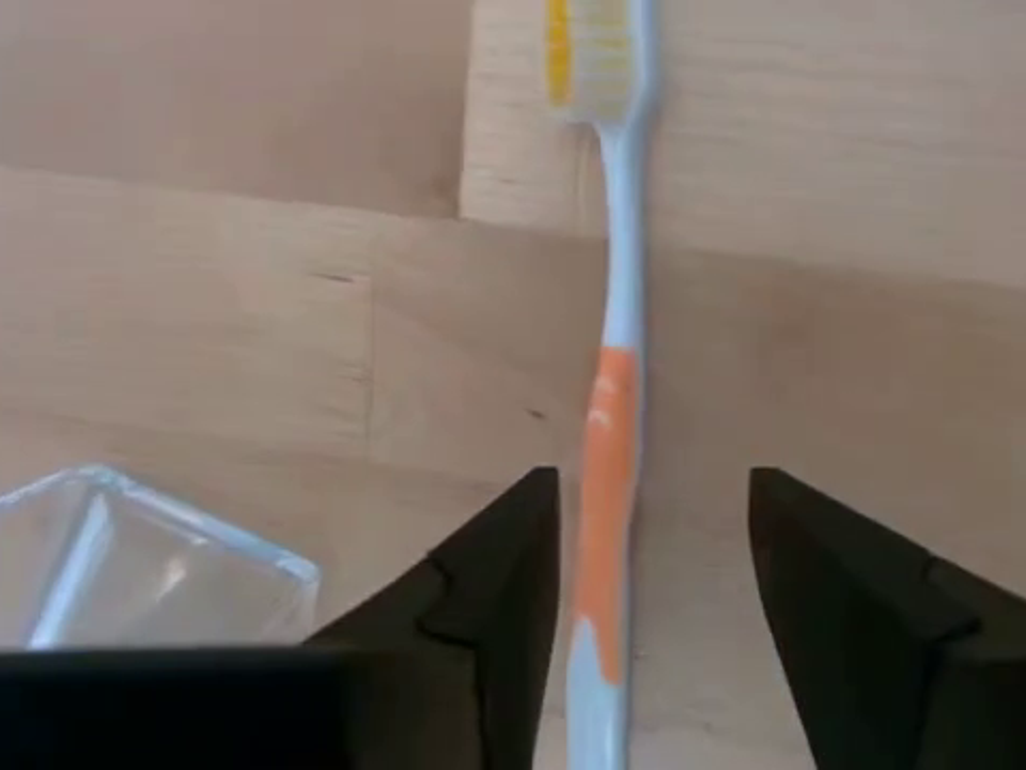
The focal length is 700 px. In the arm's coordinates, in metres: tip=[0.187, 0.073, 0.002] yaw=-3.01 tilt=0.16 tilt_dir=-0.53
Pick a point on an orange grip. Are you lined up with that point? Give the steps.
Orange grip: at (612, 418)
Going straight down, the gripper lands at: (667, 462)
Offset right in the image ≈ -0.010 m
Offset up in the image ≈ 0.008 m
Image right, in the arm's axes = (cos(yaw), sin(yaw)) = (cos(-3.01), sin(-3.01)) = (-0.991, -0.131)
Image up, in the arm's axes = (-sin(yaw), cos(yaw)) = (0.131, -0.991)
Move = offset right × image right + offset up × image up = -0.010 × (-0.991, -0.131) + 0.008 × (0.131, -0.991) = (0.011, -0.007) m
Goal = tip + move = (0.187, 0.073) + (0.011, -0.007) = (0.198, 0.066) m
Distance to move = √(0.011² + (-0.007)²) = 0.013 m
Lined up (within 0.02 m)? 0.013 < 0.02, so yes
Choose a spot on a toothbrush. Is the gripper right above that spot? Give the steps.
Toothbrush: at (584, 88)
Going straight down, the gripper lands at: (667, 462)
Offset right in the image ≈ -0.015 m
Offset up in the image ≈ 0.062 m
Image right, in the arm's axes = (cos(yaw), sin(yaw)) = (cos(-3.01), sin(-3.01)) = (-0.991, -0.131)
Image up, in the arm's axes = (-sin(yaw), cos(yaw)) = (0.131, -0.991)
Move = offset right × image right + offset up × image up = -0.015 × (-0.991, -0.131) + 0.062 × (0.131, -0.991) = (0.023, -0.059) m
Goal = tip + move = (0.187, 0.073) + (0.023, -0.059) = (0.210, 0.014) m
Distance to move = √(0.023² + (-0.059)²) = 0.063 m
Lined up (within 0.02 m)? 0.063 ≥ 0.02, so no
